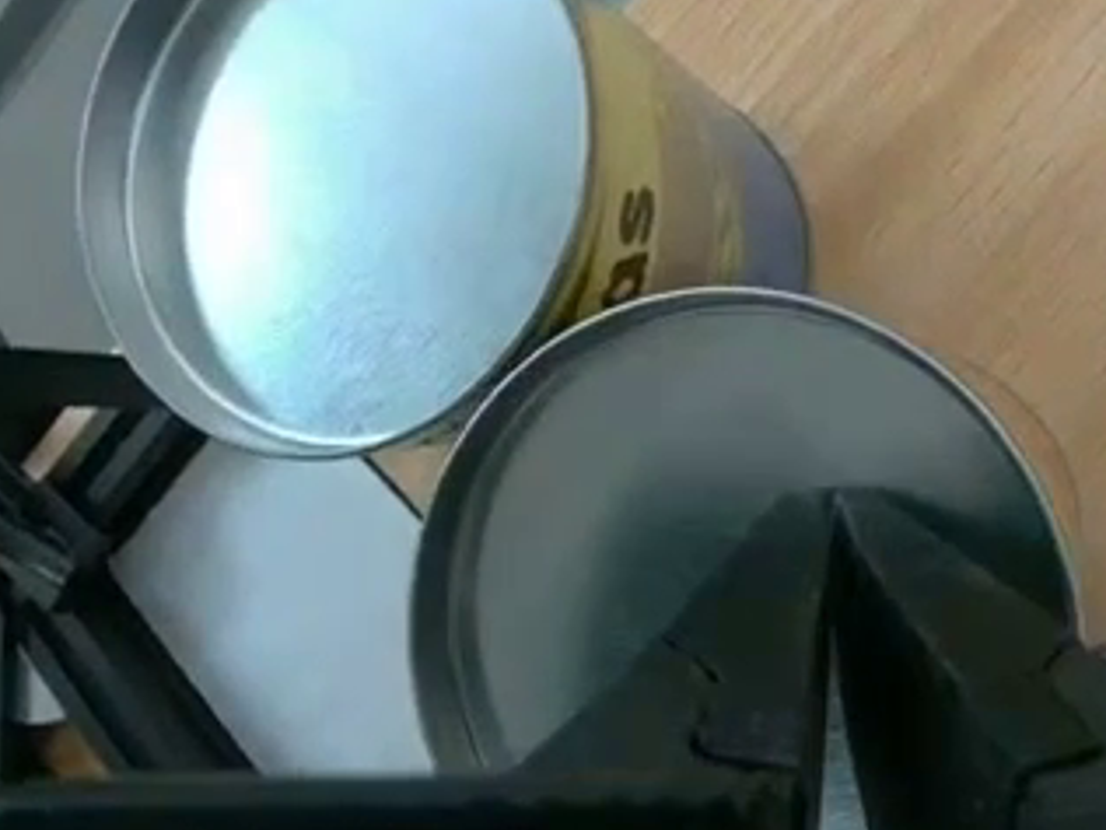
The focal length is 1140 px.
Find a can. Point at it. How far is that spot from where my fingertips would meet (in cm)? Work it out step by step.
Where the fingertips would meet: pixel (832, 541), depth ≈ 11.0 cm
Can: pixel (411, 162), depth ≈ 12.1 cm
Ahead = object depth - fingertip depth = 12.1 - 11.0 = 1.1 cm
Right of the fingertips ≈ -4.4 cm
Down from the fingertips ≈ -3.8 cm
Straight-line distance = √(ahead² + right² + down²) = √(1.1² + (-4.4)² + (-3.8)²) = 5.9 cm
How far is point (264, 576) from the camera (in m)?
0.285
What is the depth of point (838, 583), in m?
0.090
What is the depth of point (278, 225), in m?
0.126
